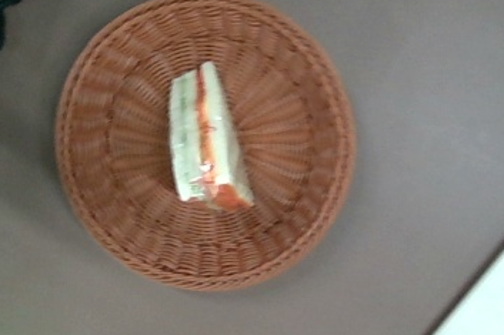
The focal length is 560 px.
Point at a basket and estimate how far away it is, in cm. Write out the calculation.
Location: (112, 223)
Endpoints: (84, 48), (323, 231)
Span in pixels = sqrt((323 - 84)^2 + (231 - 48)^2) = 301 px
Real span: about 29.2 cm
Depth = focal length * real span / span in pixels = 560 * 29.2 / 301 = 54.3 cm
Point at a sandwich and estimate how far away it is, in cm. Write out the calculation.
Location: (206, 137)
Endpoints: (171, 149), (234, 132)
Span in pixels = sqrt((234 - 171)^2 + (149 - 132)^2) = 65 px
Real span: about 6.1 cm
Depth = focal length * real span / span in pixels = 560 * 6.1 / 65 = 52.6 cm
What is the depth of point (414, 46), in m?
0.57
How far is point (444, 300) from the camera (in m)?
0.63
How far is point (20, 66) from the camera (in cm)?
58.5
